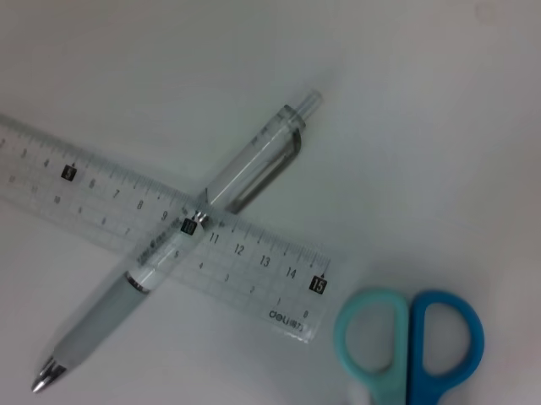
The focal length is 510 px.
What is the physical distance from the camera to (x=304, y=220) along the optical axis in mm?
191

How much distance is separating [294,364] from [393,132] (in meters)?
0.093

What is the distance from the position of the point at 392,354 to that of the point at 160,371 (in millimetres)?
86

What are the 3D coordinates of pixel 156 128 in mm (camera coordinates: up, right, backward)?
(28, -45, -194)

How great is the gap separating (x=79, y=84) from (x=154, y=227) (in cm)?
6.2

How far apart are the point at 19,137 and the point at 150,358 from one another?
0.097 meters

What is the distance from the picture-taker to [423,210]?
0.189m

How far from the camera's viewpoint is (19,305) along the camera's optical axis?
194 mm

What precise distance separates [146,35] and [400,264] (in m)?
0.128

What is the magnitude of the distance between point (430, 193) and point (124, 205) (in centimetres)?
11.4

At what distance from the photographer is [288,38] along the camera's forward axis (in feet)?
0.633

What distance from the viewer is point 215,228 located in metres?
0.185

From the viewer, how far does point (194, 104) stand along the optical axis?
19.4 centimetres

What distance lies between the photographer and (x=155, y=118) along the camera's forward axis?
0.194 metres

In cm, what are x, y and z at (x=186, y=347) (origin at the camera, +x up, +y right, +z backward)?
(-5.3, -3.3, -19.1)

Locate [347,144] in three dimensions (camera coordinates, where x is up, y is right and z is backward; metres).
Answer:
(0.022, 0.027, -0.191)

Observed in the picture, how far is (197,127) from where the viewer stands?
0.193 metres

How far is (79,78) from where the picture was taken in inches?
7.72
